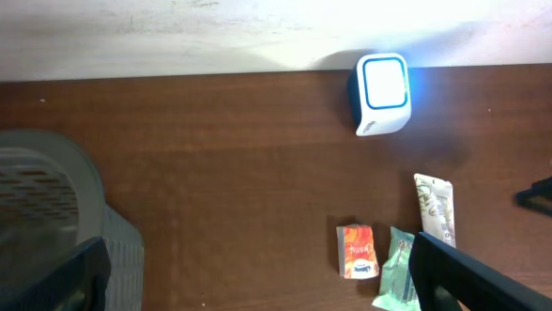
1. Determine the displacement, expressed in the gripper frame, that brings the fingertips to the packet located at (358, 261).
Seen from the gripper's frame, the fingertips reach the packet located at (358, 261) by moving 145 mm right, 289 mm down and 264 mm forward.
2. how much further does the gripper need to advance to be level with the grey basket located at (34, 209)
Along where the gripper points, the separation between its tips and the grey basket is 243 mm.
3. Relative to my fingertips, how far to the side is the grey basket?
The sideways correction needed to align the end effector with the grey basket is 295 mm left.
